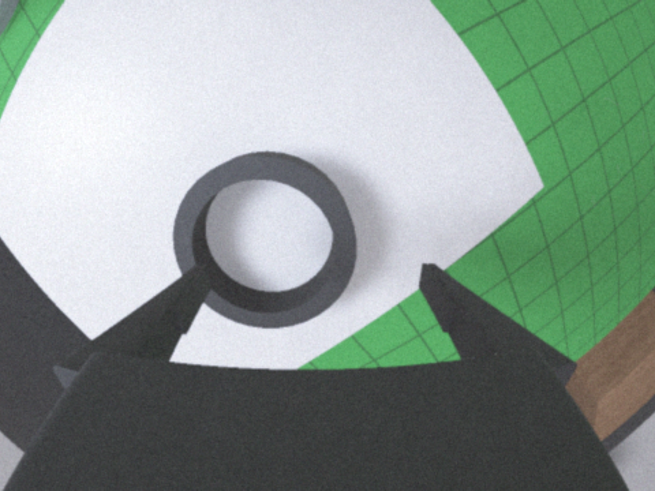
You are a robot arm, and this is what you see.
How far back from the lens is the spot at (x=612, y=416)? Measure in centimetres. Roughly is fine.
64 centimetres

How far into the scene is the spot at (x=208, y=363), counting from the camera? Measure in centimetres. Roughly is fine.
22 centimetres

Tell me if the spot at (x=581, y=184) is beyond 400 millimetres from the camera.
no

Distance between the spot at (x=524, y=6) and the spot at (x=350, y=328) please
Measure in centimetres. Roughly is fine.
25 centimetres

